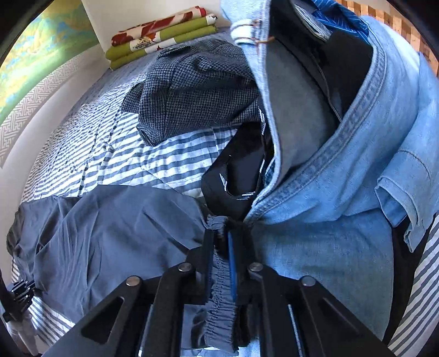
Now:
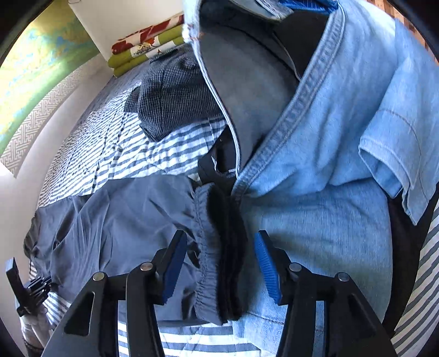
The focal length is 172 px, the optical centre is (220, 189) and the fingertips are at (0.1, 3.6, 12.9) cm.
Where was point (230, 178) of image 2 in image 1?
[240, 200]
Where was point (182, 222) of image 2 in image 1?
[186, 243]
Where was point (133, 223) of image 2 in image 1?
[126, 237]
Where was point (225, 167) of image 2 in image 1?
[237, 189]
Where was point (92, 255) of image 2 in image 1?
[79, 265]
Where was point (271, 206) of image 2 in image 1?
[284, 234]
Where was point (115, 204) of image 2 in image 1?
[105, 212]
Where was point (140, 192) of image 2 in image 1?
[134, 203]
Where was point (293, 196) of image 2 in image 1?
[304, 223]
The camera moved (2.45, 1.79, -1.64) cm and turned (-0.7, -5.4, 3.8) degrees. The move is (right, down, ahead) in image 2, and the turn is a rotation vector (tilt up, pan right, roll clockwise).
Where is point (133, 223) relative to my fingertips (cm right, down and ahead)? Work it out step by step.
Same point in image 1: (126, 237)
Lens distortion: too large to triangulate
Depth ≈ 21.0 cm
Right of the camera ≈ -11.9 cm
Down from the camera ≈ 4.6 cm
Offset = (right, down, depth) - fingertips = (-11.9, 4.6, 21.0) - (0.1, 3.6, 12.9) = (-12.0, 1.0, 8.1) cm
Would the fingertips close on that exact spot? no
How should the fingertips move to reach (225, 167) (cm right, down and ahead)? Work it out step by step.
Same point in image 1: (237, 189)
Lens distortion: small
Corrected for the turn = (237, 189) rotated by (0.7, 5.4, -3.8) degrees = (253, 185)
Parallax in x = 253 - 225 = 28 px
Pixels from centre = 253 - 220 = 33 px
Depth = (focal length · move right - pixels from centre · move ahead) / parallax = (172 · 2.45 - 33 · (-1.64)) / 28 = (421.4 - (-54.12)) / 28 = 475.52 / 28 = 17.0 cm
Right of the camera = (x - centre x) · depth / focal length = (225 - 220) · 17.0 / 172 = 0.5 cm
Down from the camera = (y - centre y) · depth / focal length = (167 - 189) · 17.0 / 172 = -2.2 cm
Offset = (right, down, depth) - fingertips = (0.5, -2.2, 17.0) - (0.1, 3.6, 12.9) = (0.4, -5.8, 4.1) cm
Would the fingertips close on that exact spot? no
